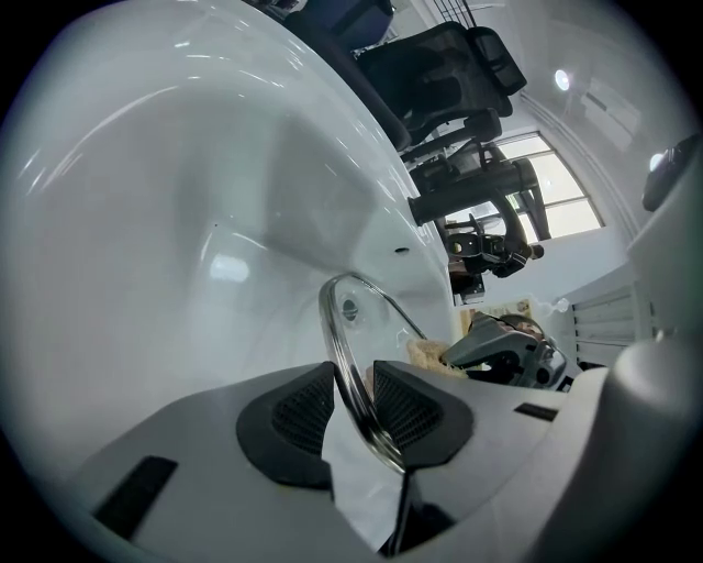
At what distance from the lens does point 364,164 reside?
0.418 ft

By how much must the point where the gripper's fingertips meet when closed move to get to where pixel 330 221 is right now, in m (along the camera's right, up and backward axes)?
(-0.031, 0.110, -0.048)

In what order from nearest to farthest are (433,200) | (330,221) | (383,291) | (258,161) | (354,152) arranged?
(258,161), (354,152), (330,221), (433,200), (383,291)

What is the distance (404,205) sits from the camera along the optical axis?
7.68 inches

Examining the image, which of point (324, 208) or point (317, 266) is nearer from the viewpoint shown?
point (324, 208)

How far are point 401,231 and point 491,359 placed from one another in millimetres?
174

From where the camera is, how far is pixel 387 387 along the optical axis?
0.292ft

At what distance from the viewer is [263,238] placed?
15.0cm

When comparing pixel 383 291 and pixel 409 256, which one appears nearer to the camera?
pixel 409 256

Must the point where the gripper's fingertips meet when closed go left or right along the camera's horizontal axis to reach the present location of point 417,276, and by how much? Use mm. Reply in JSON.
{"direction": "right", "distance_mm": 110}

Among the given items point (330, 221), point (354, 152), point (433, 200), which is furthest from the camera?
point (433, 200)

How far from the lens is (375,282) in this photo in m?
0.278

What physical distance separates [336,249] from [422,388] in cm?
16.1

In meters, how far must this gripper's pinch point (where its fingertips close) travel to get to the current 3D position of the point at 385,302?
0.210

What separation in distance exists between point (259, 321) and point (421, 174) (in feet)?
4.581

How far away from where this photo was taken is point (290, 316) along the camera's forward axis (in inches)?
6.61

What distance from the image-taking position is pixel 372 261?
8.97 inches

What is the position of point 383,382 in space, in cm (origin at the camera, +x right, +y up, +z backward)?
(1.9, -6.4, -9.3)

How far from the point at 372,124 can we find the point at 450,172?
1422 millimetres

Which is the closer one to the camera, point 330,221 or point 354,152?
point 354,152

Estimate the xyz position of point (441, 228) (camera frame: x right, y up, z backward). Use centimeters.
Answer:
(65.0, 37.8, -113.0)

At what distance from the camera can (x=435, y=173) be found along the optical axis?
1.148 m

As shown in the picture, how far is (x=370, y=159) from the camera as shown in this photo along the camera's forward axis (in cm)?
13.8

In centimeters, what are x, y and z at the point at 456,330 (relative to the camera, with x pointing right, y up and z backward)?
(26.2, -13.1, -37.6)

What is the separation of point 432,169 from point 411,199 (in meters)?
1.318

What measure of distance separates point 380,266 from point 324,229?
4.35 inches

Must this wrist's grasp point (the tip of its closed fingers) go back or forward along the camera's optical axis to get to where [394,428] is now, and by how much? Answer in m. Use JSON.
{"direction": "back", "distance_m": 0.033}
